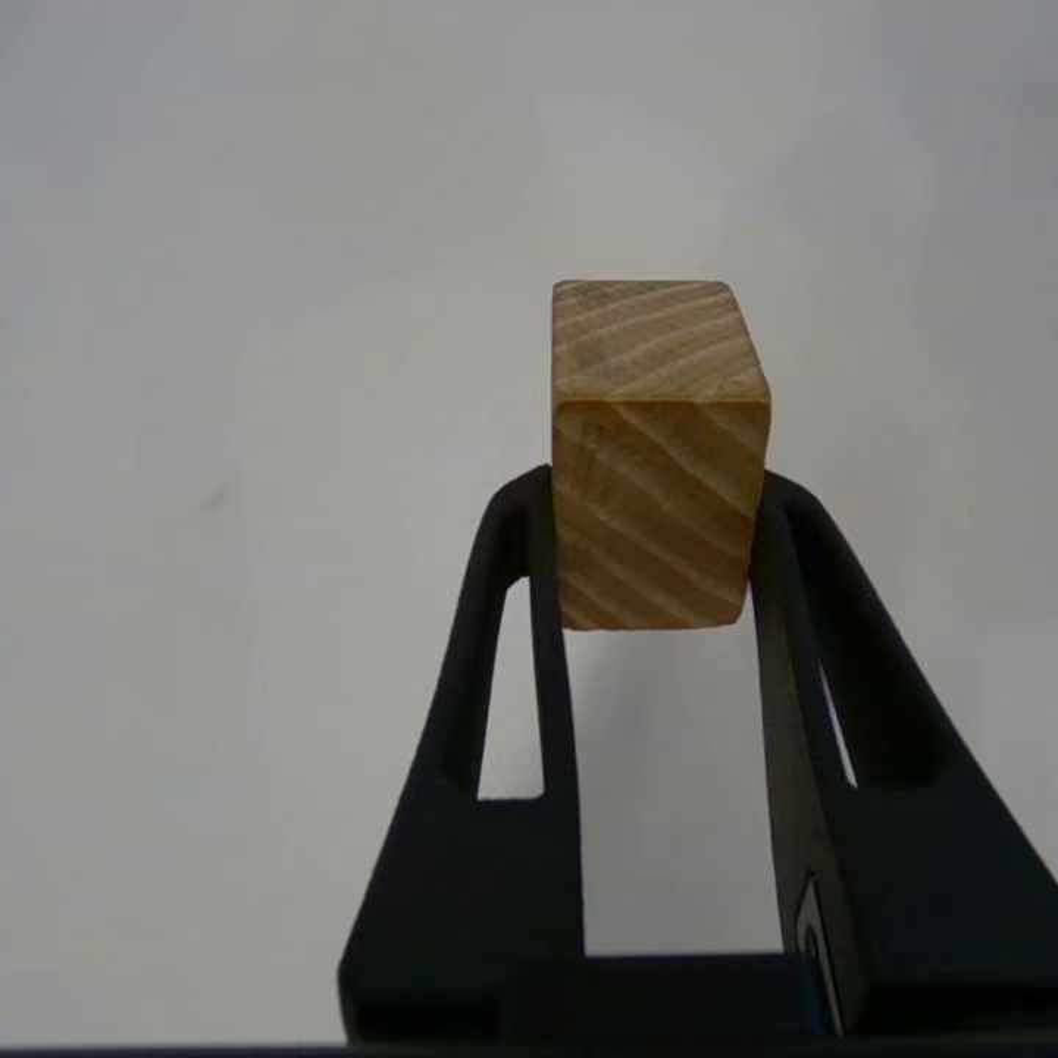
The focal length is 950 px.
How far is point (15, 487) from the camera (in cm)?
27.4
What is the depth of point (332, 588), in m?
0.271
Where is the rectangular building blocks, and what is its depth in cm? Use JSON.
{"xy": [661, 456], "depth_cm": 11.4}
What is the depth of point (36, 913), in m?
0.257
